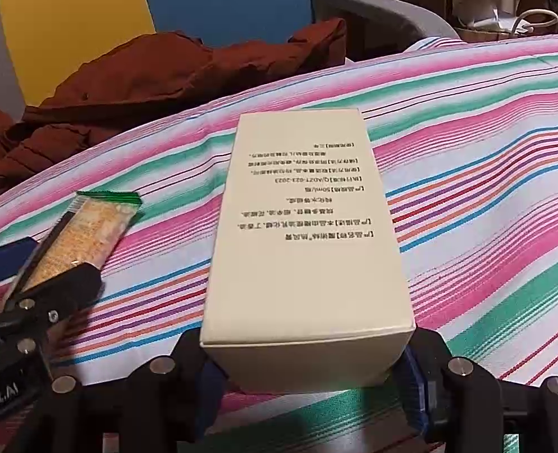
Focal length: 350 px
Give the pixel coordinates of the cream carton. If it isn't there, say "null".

(307, 231)

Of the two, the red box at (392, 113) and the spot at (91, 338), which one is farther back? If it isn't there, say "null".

null

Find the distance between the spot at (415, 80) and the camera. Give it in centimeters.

23.9

